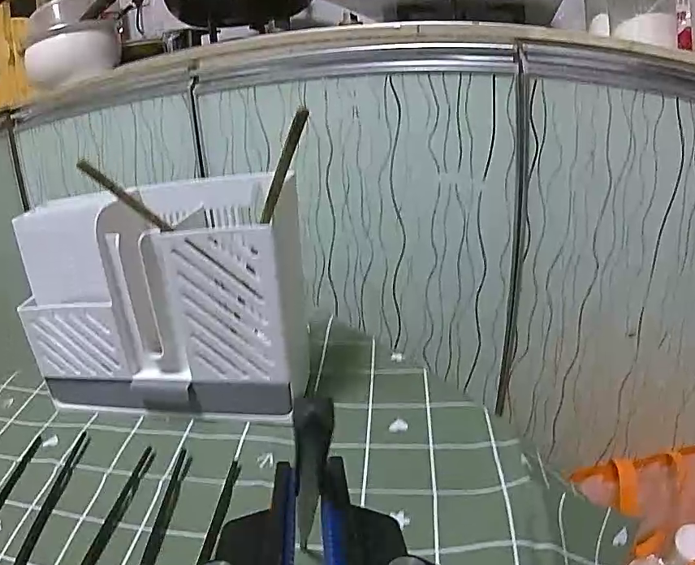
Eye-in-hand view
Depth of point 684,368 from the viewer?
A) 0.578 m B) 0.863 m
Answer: A
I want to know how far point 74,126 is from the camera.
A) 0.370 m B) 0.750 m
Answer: B
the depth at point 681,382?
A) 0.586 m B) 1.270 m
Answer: A
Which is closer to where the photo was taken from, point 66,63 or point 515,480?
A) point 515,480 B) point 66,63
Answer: A
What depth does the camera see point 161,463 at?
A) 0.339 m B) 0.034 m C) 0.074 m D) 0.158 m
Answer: A
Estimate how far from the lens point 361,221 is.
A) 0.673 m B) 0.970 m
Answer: A
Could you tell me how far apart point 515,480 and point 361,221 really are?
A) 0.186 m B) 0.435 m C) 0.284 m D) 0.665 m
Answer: B
